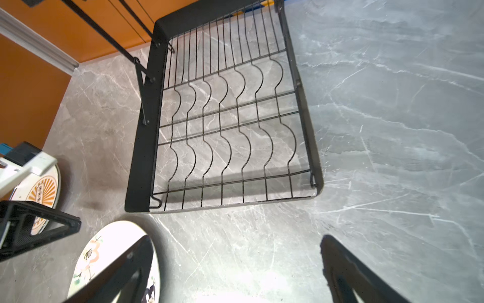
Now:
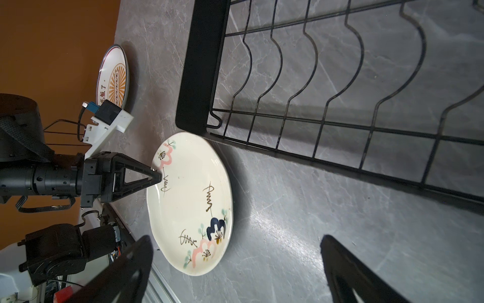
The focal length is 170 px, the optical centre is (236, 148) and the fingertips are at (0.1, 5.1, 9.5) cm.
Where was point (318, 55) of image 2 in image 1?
[213, 149]
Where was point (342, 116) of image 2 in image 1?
[233, 178]
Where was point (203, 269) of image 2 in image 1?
out of view
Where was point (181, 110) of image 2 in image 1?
[129, 200]
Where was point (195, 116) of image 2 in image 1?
[140, 202]
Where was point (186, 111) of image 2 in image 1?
[132, 200]
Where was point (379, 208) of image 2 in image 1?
[262, 223]
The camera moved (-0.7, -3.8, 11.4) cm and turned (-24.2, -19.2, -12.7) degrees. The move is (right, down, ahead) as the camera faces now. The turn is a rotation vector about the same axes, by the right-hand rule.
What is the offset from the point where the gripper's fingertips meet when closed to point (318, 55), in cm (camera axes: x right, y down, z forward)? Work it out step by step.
Match in image 1: (213, 149)
Lens distortion: small
Corrected for the turn = (213, 149) rotated by (24.2, 19.2, 12.7) degrees = (281, 73)
Disparity in x = 281 - 318 = -37 px
Pixels from centre = 281 - 236 = 45 px
Depth = (focal length * move right - pixels from centre * move ahead) / disparity = (170 * (-0.7) - 45 * 11.4) / (-37) = (-119 - 513) / (-37) = -632 / (-37) = 17.1 cm
Right of the camera: about 8.3 cm
Down from the camera: about -8.7 cm
Offset = (right, down, depth) - fingertips = (8.3, -8.7, 17.1) - (0.1, 5.1, 9.5) = (8.2, -13.8, 7.6) cm
Between the fingers? no
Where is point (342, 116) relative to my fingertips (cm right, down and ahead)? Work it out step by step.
Match in image 1: (233, 178)
Lens distortion: small
Corrected for the turn = (233, 178) rotated by (24.2, 19.2, 12.7) degrees = (294, 110)
Disparity in x = 294 - 342 = -48 px
Pixels from centre = 294 - 236 = 58 px
Depth = (focal length * move right - pixels from centre * move ahead) / disparity = (170 * (-0.7) - 58 * 11.4) / (-48) = (-119 - 661.2) / (-48) = -780.2 / (-48) = 16.3 cm
Right of the camera: about 10.3 cm
Down from the camera: about -2.8 cm
Offset = (right, down, depth) - fingertips = (10.3, -2.8, 16.3) - (0.1, 5.1, 9.5) = (10.2, -7.9, 6.8) cm
Between the fingers? no
